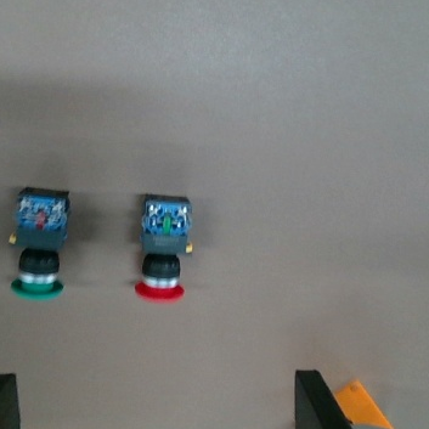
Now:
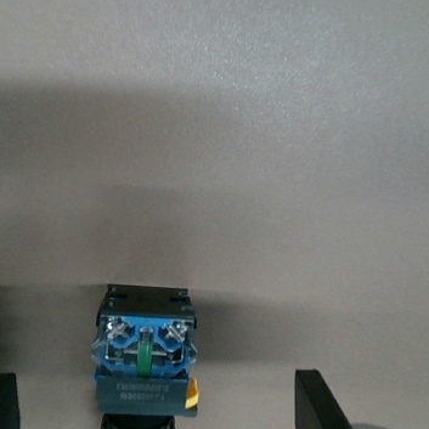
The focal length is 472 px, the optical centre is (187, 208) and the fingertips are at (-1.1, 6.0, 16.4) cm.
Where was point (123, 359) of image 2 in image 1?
[156, 225]
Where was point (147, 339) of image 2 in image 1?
[168, 216]
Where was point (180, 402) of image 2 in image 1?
[183, 249]
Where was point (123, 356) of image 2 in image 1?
[156, 224]
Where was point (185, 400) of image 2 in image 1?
[185, 248]
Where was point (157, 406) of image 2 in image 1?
[172, 250]
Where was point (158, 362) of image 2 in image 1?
[173, 228]
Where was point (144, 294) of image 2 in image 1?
[165, 197]
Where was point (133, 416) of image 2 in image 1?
[160, 255]
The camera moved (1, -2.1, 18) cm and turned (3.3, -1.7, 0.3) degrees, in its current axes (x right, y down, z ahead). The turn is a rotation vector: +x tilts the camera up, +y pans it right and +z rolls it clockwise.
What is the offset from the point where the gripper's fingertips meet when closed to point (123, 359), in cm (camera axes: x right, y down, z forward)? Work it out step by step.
Match in image 1: (156, 225)
Lens distortion: small
Without the rotation = (156, 225) rotated by (-3.3, 1.7, -0.3) degrees = (170, 252)
Parallax in y = 252 - 359 = -107 px
Pixels from centre = 252 - 208 = 44 px
Depth = (focal length * move down - pixels from centre * move ahead) / parallax = (472 * (-2.1) - 44 * 18) / (-107) = (-991.2 - 792) / (-107) = -1783.2 / (-107) = 16.7 cm
Right of the camera = (x - centre x) * depth / focal length = (123 - 187) * 16.7 / 472 = -2.3 cm
Down from the camera = (y - centre y) * depth / focal length = (359 - 208) * 16.7 / 472 = 5.3 cm
From the fingertips = (right, down, depth) - fingertips = (-2.3, 5.3, 16.7) - (-1.1, 6.0, 16.4) = (-1.2, -0.7, 0.3) cm
Between the fingers? yes
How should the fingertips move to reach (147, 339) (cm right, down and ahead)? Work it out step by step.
Match in image 1: (168, 216)
Lens distortion: small
Without the rotation = (168, 216) rotated by (-3.3, 1.7, -0.3) degrees = (182, 243)
Parallax in y = 243 - 339 = -96 px
Pixels from centre = 243 - 208 = 35 px
Depth = (focal length * move down - pixels from centre * move ahead) / parallax = (472 * (-2.1) - 35 * 18) / (-96) = (-991.2 - 630) / (-96) = -1621.2 / (-96) = 16.9 cm
Right of the camera = (x - centre x) * depth / focal length = (147 - 187) * 16.9 / 472 = -1.4 cm
Down from the camera = (y - centre y) * depth / focal length = (339 - 208) * 16.9 / 472 = 4.7 cm
From the fingertips = (right, down, depth) - fingertips = (-1.4, 4.7, 16.9) - (-1.1, 6.0, 16.4) = (-0.3, -1.3, 0.5) cm
Between the fingers? maybe
